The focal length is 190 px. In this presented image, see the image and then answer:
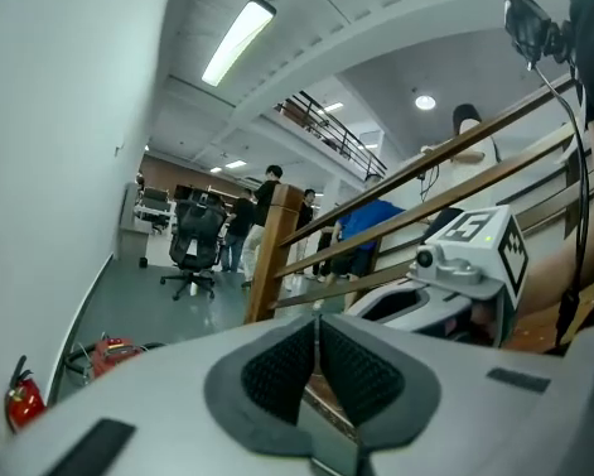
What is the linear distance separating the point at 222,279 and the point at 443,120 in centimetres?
679.4

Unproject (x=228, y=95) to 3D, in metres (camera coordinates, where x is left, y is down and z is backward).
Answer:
(1.044, -2.059, -2.318)

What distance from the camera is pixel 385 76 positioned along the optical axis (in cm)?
336.3

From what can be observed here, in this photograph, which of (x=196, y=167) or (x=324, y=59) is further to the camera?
(x=196, y=167)

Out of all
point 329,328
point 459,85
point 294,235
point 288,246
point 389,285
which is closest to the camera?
point 329,328

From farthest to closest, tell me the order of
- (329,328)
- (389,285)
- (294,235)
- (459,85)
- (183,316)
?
(459,85), (183,316), (294,235), (389,285), (329,328)

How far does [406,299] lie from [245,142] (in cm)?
475.6

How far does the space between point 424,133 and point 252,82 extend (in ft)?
17.884

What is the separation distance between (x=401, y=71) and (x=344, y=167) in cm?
279.4

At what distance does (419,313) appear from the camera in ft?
0.380

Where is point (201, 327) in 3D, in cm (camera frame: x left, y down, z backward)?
(84.2, 78.5, -153.2)

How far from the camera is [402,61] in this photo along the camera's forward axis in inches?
113.06

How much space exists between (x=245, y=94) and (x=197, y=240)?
2.061m

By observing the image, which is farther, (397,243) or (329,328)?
(397,243)

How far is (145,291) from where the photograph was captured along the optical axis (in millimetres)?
1747

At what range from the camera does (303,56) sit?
1310mm

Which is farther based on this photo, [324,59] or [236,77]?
[236,77]

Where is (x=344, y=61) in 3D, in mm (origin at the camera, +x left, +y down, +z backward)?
(-349, -1394, -1122)

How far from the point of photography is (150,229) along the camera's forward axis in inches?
101.64

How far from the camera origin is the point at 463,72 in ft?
8.048

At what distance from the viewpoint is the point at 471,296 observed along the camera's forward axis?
10.6 cm

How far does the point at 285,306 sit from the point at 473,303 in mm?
1147

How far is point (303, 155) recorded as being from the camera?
11.561 feet
